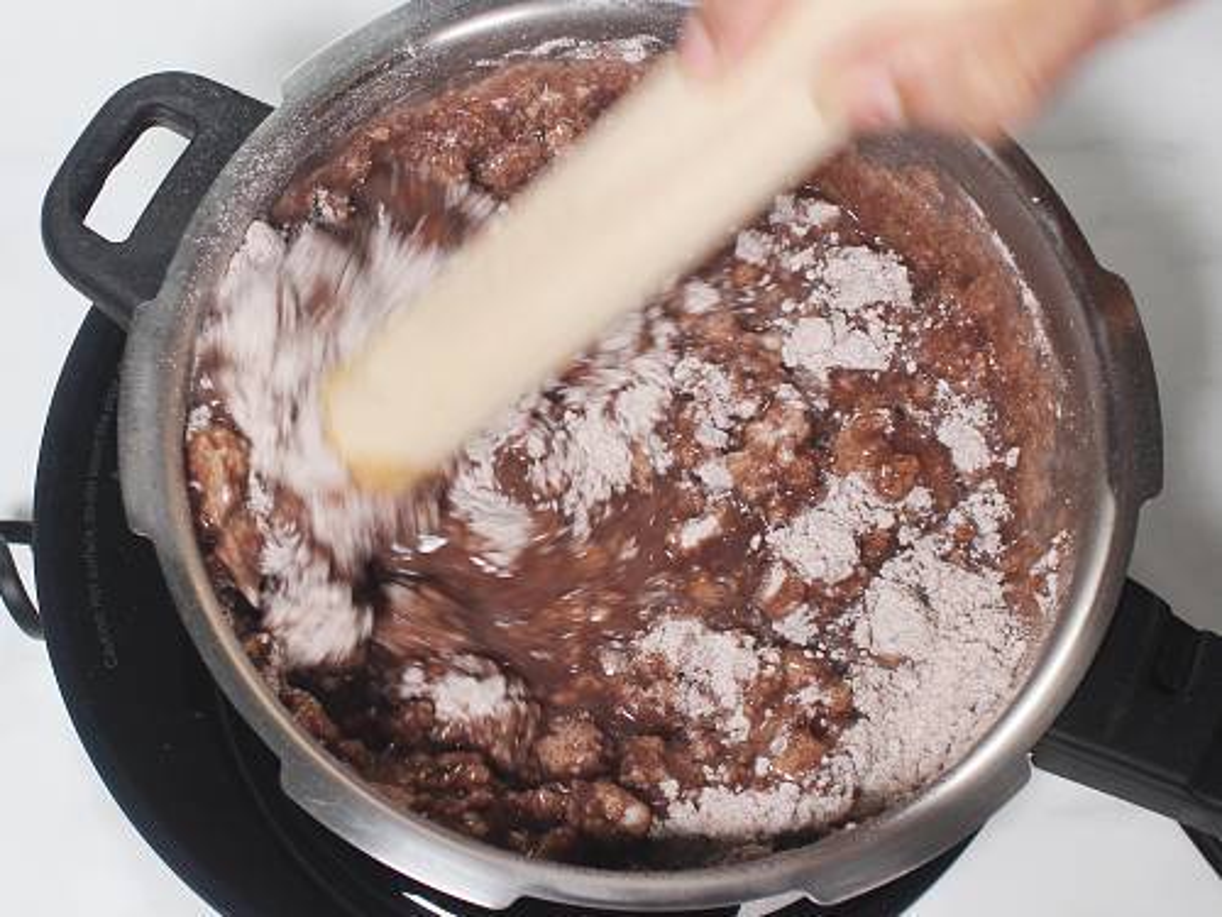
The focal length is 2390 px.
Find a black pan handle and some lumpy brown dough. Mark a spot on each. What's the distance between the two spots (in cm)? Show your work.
Black pan handle: pixel (169, 201), depth ≈ 54.8 cm
Lumpy brown dough: pixel (658, 544), depth ≈ 57.5 cm
Difference in the image plane ≈ 13.8 cm
Depth difference = 57.5 - 54.8 = 2.7 cm
Distance = √(difference in the image plane² + depth difference²) = √(13.8² + 2.7²) = 14.1 cm
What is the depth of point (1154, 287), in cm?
64.7
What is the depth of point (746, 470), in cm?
57.5
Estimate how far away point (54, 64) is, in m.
0.66
